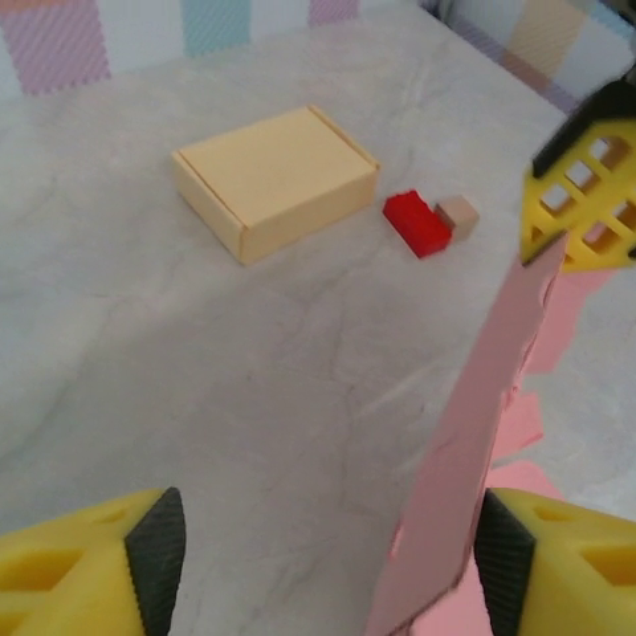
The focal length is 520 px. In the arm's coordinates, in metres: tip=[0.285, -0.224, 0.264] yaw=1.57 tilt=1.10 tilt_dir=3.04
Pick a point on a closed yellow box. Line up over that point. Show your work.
Closed yellow box: at (276, 179)
Spot straight below the gripper: below the picture
Gap right in the picture ≈ -0.004 m
Gap up in the picture ≈ 0.327 m
Picture right, in the arm's axes = (cos(yaw), sin(yaw)) = (cos(1.57), sin(1.57)) = (0.001, 1.000)
Picture up, in the arm's axes = (-sin(yaw), cos(yaw)) = (-1.000, 0.001)
Move = gap right · picture right + gap up · picture up = -0.004 · (0.001, 1.000) + 0.327 · (-1.000, 0.001) = (-0.327, -0.004) m
New position = tip + move = (0.285, -0.224) + (-0.327, -0.004) = (-0.042, -0.228) m
Length of the move = √((-0.327)² + (-0.004)²) = 0.327 m
Lined up before moving (within 0.02 m)? 0.327 ≥ 0.02, so no
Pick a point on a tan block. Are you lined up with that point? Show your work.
Tan block: at (457, 216)
Spot straight below the gripper: below the picture
Gap right in the picture ≈ 0.160 m
Gap up in the picture ≈ 0.323 m
Picture right, in the arm's axes = (cos(yaw), sin(yaw)) = (cos(1.57), sin(1.57)) = (0.001, 1.000)
Picture up, in the arm's axes = (-sin(yaw), cos(yaw)) = (-1.000, 0.001)
Move = gap right · picture right + gap up · picture up = 0.160 · (0.001, 1.000) + 0.323 · (-1.000, 0.001) = (-0.323, 0.160) m
New position = tip + move = (0.285, -0.224) + (-0.323, 0.160) = (-0.038, -0.064) m
Length of the move = √((-0.323)² + 0.160²) = 0.360 m
Lined up (within 0.02 m)? 0.360 ≥ 0.02, so no
